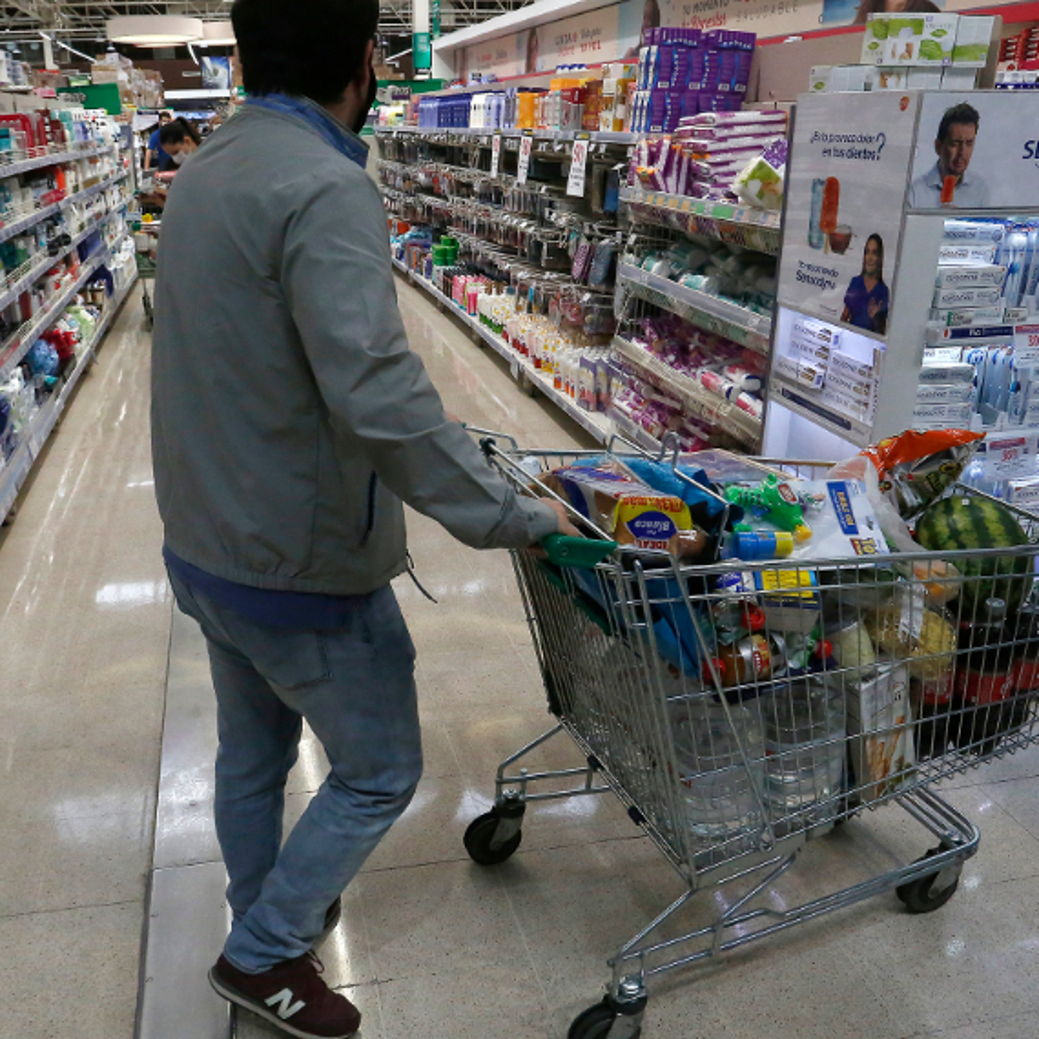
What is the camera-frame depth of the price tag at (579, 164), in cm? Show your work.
Opposite edges: (580, 139), (574, 197)
Actual span parallel to the image plane: about 30.8 cm
Apparent span = sqrt((580 - 574)^2 + (197 - 139)^2) = 58 px
Focal length: about 1020 px
Distance from the camera = focal length * actual span / apparent span = 1020 * 30.8 / 58 = 541.7 cm
